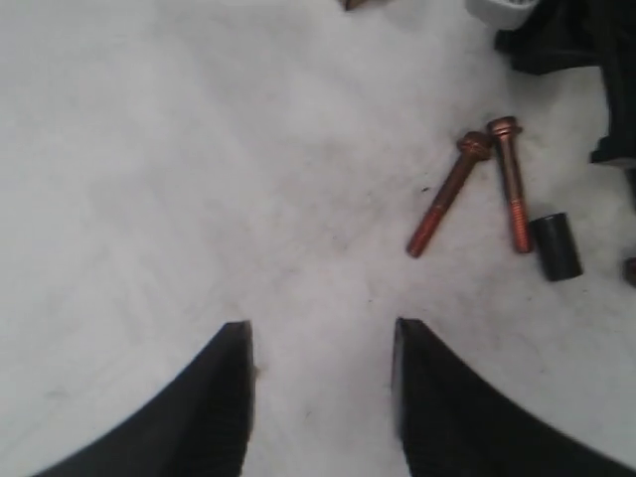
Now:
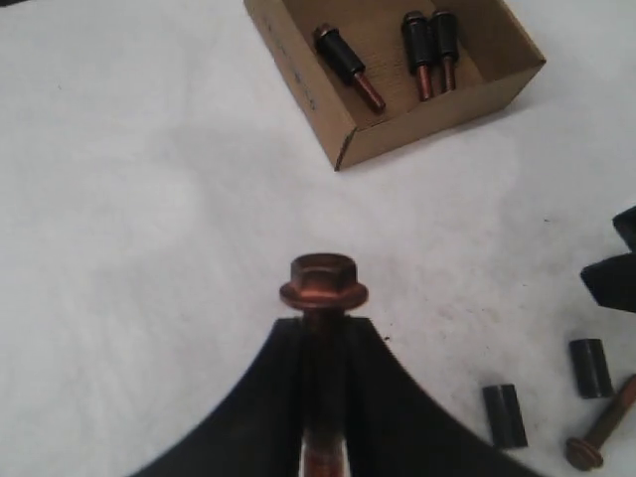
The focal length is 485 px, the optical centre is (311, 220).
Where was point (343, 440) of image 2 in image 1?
on the gripper
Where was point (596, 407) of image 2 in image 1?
out of view
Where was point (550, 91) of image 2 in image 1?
out of view
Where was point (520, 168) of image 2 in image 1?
out of view
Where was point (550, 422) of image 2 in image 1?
[605, 245]
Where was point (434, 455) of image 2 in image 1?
on the gripper
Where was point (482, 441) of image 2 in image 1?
on the gripper
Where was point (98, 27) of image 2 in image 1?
out of view
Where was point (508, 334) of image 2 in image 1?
[555, 161]
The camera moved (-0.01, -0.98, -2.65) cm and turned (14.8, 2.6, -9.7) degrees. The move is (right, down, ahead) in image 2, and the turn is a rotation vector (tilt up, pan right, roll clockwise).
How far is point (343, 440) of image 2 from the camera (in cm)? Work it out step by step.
Match in image 1: it moves with the camera, so can't triangulate
Depth by eye ≈ 10.4 cm
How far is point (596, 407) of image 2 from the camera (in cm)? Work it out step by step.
Match in image 1: out of view, so can't triangulate
Depth by eye ≈ 30.6 cm
